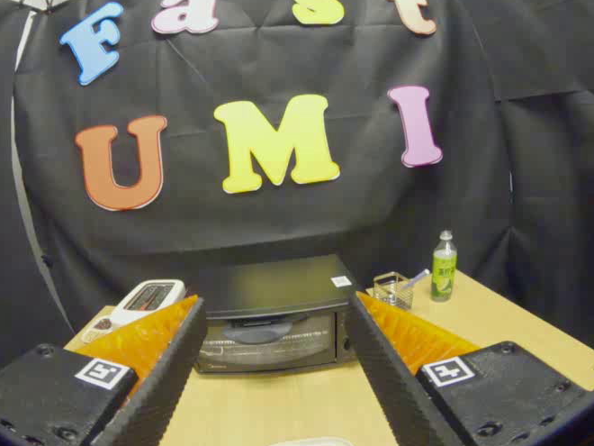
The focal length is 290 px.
**Find the depth of the white toaster at (149, 298).**
0.545 meters

**Find the depth of the black toaster oven at (272, 318).**
0.427 meters

**Find the depth of point (156, 259).**
0.796 meters

**Find the depth of point (254, 210).**
0.828 meters

**Find the depth of the green bottle at (444, 266).**
0.632 meters

**Find the depth of point (76, 167).**
0.728 meters

